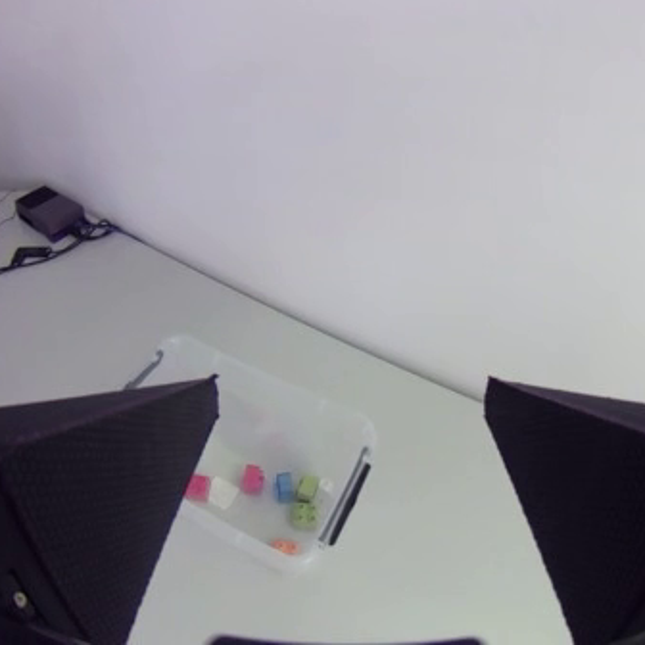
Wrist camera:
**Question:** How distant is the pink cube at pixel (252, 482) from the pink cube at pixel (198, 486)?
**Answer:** 73 mm

